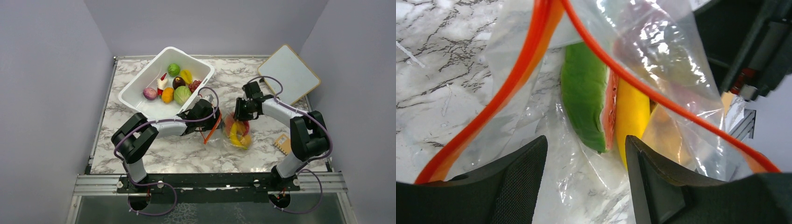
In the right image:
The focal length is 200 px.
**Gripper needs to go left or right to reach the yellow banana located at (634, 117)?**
right

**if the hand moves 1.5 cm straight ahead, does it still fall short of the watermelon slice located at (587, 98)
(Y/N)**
Y

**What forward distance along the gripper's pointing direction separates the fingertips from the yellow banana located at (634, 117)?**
approximately 4.5 cm

